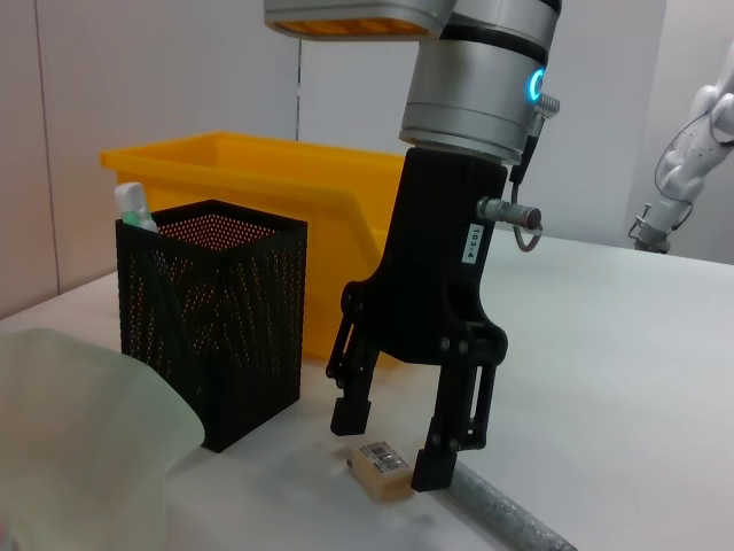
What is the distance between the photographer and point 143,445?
0.294 metres

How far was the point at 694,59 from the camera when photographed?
7.359 ft

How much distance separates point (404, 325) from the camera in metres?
0.290

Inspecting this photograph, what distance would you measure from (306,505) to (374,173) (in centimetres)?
28.1

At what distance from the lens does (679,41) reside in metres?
2.245

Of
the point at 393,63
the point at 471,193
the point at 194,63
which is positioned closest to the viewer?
the point at 471,193

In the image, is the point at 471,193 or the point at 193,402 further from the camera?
the point at 193,402

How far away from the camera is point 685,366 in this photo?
489 millimetres

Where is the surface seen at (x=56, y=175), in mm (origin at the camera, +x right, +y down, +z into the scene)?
(-226, -77, 526)

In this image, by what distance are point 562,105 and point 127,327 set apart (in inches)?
22.52

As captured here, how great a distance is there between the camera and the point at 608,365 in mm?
483

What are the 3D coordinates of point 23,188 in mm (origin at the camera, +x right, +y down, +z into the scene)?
(-238, -63, 499)

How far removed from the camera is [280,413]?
1.300ft

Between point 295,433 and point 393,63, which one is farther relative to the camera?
point 393,63

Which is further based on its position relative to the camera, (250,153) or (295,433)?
(250,153)

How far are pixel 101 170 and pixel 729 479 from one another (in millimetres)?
488

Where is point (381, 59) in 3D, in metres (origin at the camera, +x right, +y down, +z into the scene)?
(0.025, -0.255, 0.817)

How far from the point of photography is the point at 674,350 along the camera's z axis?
0.513 m

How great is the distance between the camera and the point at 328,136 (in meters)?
0.866

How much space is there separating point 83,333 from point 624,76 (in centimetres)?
59.4

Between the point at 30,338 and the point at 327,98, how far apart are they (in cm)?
58.2

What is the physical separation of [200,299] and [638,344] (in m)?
0.338

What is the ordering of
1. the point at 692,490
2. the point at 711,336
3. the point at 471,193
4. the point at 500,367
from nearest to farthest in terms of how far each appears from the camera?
the point at 471,193
the point at 692,490
the point at 500,367
the point at 711,336
